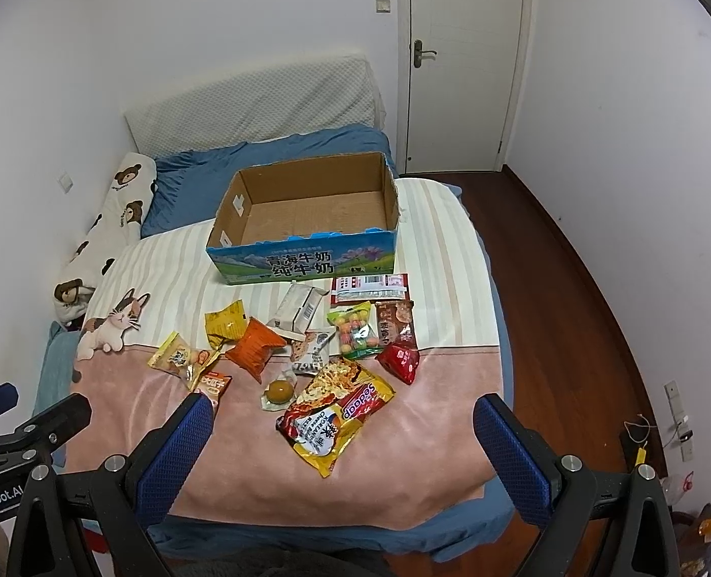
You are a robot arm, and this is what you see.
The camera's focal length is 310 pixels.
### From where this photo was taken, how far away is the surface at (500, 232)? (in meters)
1.751 meters.

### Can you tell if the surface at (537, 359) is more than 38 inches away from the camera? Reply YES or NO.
YES.

